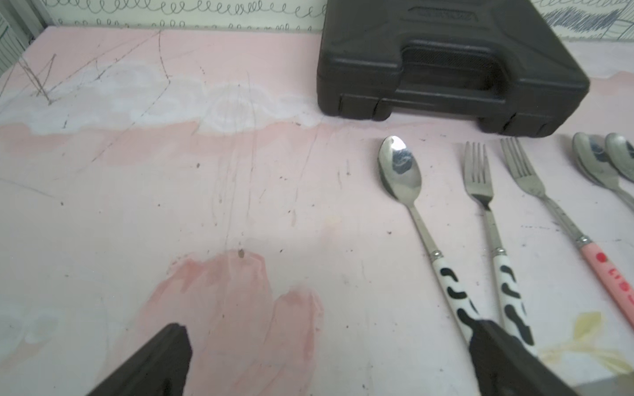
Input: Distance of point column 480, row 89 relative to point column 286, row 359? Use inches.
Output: 10.3
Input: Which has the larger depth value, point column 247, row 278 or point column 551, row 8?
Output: point column 551, row 8
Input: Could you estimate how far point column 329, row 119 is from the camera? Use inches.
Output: 11.6
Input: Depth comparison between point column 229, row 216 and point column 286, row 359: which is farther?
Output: point column 229, row 216
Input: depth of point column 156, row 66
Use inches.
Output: 13.4
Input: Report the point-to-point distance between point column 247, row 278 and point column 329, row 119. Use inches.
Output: 6.3
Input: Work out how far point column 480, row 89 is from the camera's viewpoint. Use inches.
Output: 10.4
